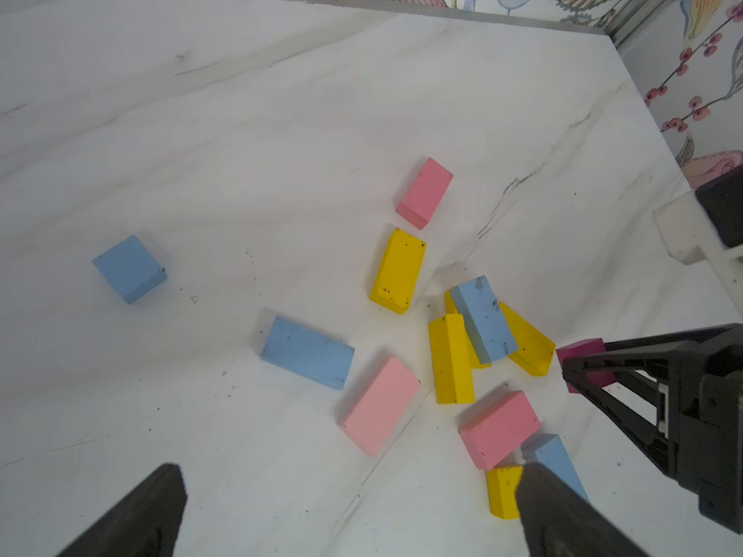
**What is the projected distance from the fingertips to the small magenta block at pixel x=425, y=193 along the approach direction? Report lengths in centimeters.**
24.9 centimeters

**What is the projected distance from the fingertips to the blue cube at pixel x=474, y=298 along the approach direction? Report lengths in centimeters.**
17.7 centimeters

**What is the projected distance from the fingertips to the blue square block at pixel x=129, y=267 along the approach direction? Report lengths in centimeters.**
14.2 centimeters

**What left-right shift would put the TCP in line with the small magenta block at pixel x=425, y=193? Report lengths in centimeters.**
Right by 6.4 centimeters

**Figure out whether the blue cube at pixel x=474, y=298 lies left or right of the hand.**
Right

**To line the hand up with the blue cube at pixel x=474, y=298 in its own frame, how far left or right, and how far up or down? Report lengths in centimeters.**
Right by 9.4 centimeters / down by 4.2 centimeters

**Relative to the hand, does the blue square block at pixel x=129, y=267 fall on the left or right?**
Left

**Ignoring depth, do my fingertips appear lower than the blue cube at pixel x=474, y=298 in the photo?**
Yes

